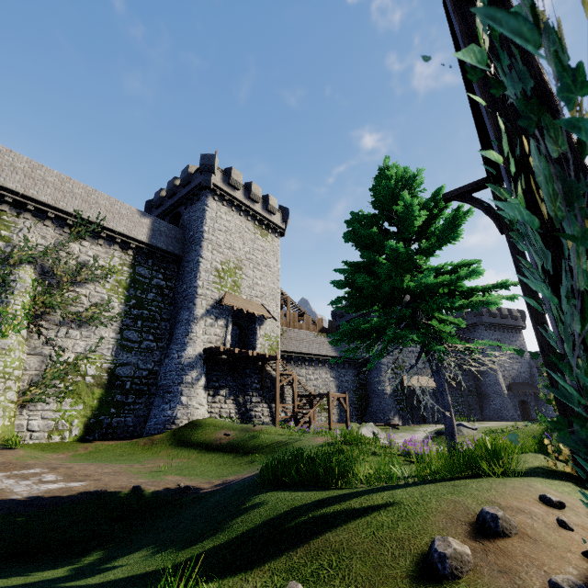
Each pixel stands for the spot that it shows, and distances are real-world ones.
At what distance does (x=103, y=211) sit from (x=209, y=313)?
1040 centimetres

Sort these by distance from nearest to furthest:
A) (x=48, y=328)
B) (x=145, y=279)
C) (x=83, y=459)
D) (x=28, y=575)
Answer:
1. (x=28, y=575)
2. (x=83, y=459)
3. (x=48, y=328)
4. (x=145, y=279)

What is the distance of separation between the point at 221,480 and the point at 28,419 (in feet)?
44.4

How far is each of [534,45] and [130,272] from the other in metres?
25.0

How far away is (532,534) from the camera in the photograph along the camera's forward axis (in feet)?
8.98

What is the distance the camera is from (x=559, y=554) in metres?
2.50

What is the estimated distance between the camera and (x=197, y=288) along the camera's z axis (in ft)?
74.5

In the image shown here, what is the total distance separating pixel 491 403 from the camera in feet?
139

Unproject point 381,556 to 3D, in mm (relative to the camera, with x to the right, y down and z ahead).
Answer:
(797, 2384, 2672)

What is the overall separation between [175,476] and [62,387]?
37.6ft

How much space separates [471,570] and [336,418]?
33.7 m

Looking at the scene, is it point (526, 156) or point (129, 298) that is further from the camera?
point (129, 298)

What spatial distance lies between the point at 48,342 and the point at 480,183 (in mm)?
21952

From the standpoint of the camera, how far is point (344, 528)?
10.6 ft

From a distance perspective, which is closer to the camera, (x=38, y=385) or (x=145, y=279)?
(x=38, y=385)

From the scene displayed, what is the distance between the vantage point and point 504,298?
8.84 m

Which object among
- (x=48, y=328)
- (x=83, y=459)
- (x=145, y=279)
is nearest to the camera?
(x=83, y=459)

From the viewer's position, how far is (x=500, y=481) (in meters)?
4.20

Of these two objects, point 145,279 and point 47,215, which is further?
point 145,279

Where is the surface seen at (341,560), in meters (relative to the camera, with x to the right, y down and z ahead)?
(0.44, 2.49, 2.74)

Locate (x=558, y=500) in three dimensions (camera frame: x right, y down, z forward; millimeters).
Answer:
(3111, 2429, 3463)

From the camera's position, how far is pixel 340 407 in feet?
113

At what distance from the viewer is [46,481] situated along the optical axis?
29.7 feet
